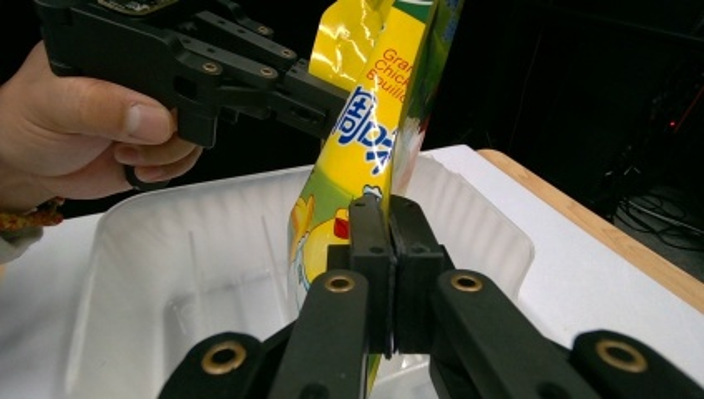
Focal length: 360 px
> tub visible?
Yes
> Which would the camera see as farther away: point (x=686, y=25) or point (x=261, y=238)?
Looks like point (x=686, y=25).
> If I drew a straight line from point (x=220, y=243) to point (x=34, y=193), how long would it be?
Estimated: 0.112 metres.
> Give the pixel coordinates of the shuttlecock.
I can't spot any shuttlecock.
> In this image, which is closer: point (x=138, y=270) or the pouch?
The pouch, by the look of it.
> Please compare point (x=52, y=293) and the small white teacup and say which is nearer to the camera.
There isn't a small white teacup in this view.
